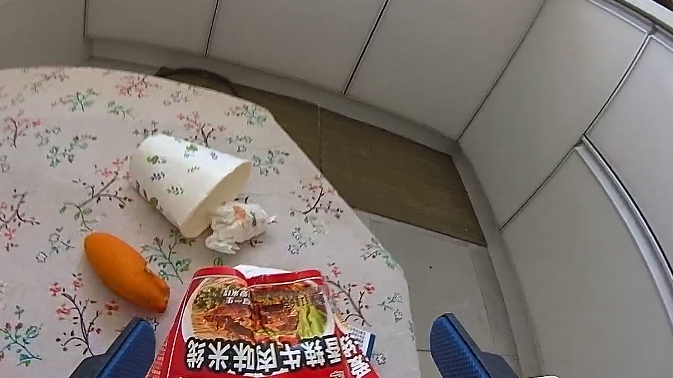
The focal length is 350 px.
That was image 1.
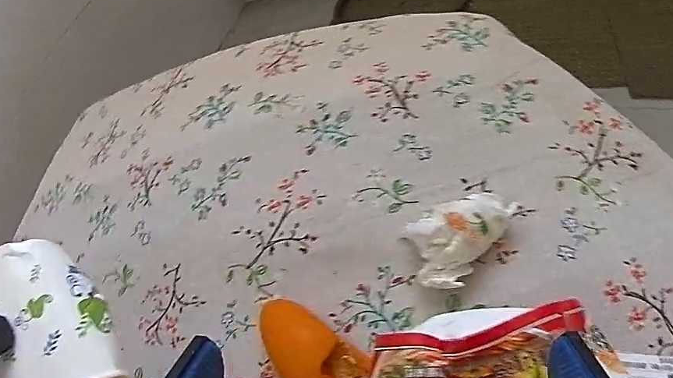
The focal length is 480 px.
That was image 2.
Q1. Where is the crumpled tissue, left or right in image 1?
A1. Left

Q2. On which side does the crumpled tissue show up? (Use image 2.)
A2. Right

